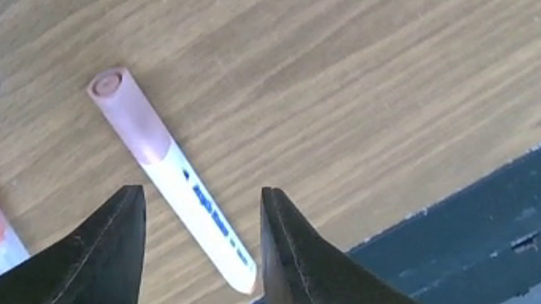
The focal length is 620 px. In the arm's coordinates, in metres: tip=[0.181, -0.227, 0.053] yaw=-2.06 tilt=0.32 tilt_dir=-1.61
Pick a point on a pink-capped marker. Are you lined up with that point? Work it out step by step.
Pink-capped marker: pixel (140, 129)
Where the gripper would land: (163, 92)
Error right in the image ~ -0.009 m
Error up in the image ~ -0.002 m
Image right, in the arm's axes = (cos(yaw), sin(yaw)) = (cos(-2.06), sin(-2.06)) = (-0.470, -0.883)
Image up, in the arm's axes = (-sin(yaw), cos(yaw)) = (0.883, -0.470)
Move = error right * image right + error up * image up = -0.009 * (-0.470, -0.883) + (-0.002) * (0.883, -0.470) = (0.002, 0.009) m
Target = tip + move = (0.181, -0.227) + (0.002, 0.009) = (0.183, -0.218) m
Distance to move = sqrt(0.002**2 + 0.009**2) = 0.009 m
Lined up (within 0.02 m)? 0.009 < 0.02, so yes
